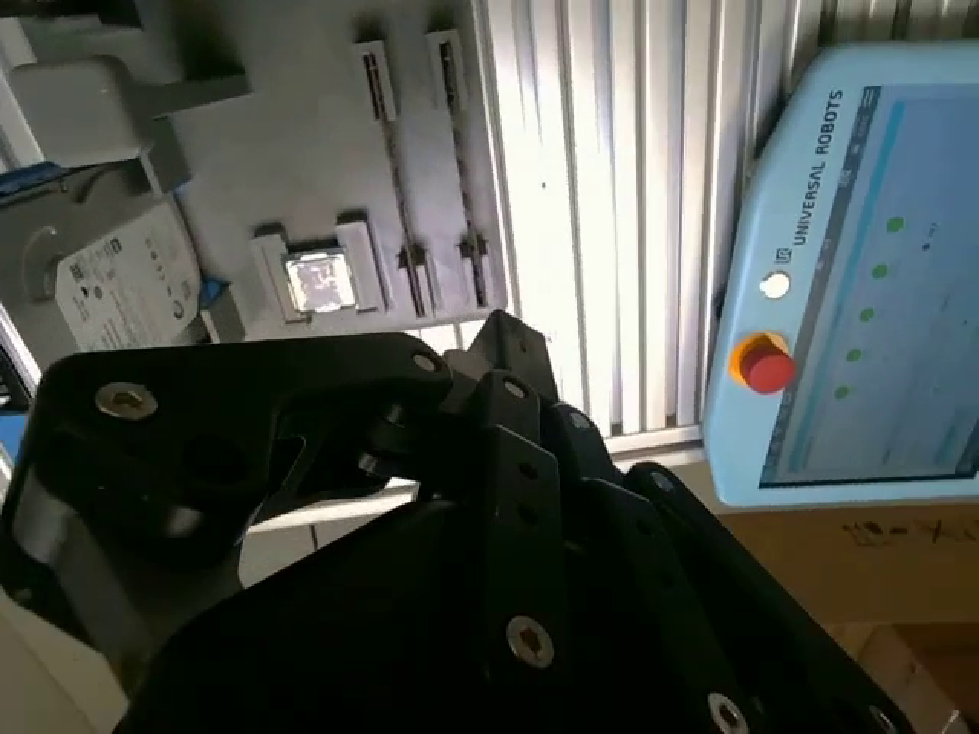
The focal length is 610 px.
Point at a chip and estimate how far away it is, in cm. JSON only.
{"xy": [318, 282], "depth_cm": 34.2}
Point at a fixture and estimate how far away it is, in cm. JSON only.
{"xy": [292, 153], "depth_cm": 31.8}
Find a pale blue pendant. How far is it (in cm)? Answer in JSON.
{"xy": [857, 306], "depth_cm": 36.4}
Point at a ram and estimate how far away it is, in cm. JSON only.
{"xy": [393, 175], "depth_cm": 32.6}
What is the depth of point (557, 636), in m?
0.065
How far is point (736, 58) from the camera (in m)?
0.320
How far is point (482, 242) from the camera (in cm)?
34.6
